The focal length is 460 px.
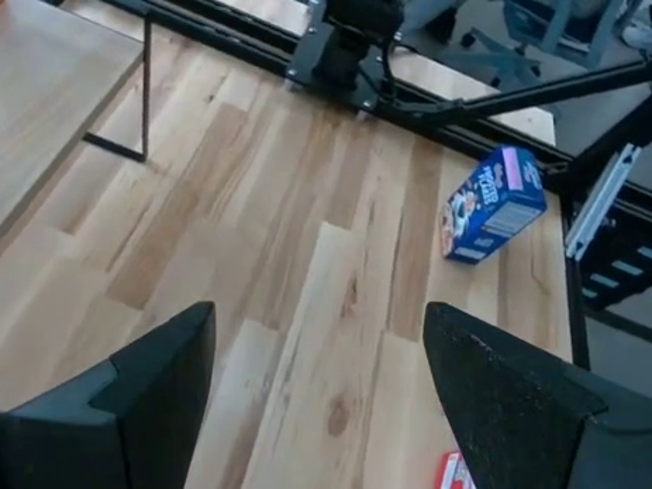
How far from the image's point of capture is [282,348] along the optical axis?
426mm

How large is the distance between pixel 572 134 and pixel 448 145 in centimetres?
28.4

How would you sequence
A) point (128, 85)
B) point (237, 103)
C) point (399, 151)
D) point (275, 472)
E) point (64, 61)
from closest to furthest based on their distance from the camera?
point (64, 61) → point (275, 472) → point (128, 85) → point (237, 103) → point (399, 151)

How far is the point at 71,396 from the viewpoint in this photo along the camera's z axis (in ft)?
0.193

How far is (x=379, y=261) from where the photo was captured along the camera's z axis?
0.515 meters

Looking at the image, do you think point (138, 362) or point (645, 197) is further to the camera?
point (645, 197)

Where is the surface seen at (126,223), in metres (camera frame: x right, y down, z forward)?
(-0.198, -0.021, 0.435)

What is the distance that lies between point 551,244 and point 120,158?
0.547 meters

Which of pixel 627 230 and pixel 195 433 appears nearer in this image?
pixel 195 433

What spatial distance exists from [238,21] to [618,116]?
588 millimetres

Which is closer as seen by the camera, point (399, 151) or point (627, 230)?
point (399, 151)

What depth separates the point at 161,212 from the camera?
45.3cm

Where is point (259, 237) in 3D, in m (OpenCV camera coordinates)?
(-0.071, -0.007, 0.479)

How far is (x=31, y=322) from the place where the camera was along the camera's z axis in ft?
1.183

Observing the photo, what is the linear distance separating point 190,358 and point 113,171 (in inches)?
17.17

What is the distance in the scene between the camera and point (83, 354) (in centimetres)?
36.3

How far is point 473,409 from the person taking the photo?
8.7cm

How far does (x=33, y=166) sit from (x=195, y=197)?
8.19 inches

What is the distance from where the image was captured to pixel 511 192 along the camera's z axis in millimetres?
455

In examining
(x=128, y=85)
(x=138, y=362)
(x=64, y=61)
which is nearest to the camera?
(x=138, y=362)

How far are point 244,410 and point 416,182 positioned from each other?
36.1 cm

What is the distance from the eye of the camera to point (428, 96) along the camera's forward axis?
0.668 m

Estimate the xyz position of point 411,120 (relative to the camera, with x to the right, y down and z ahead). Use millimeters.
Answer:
(115, -169, 636)
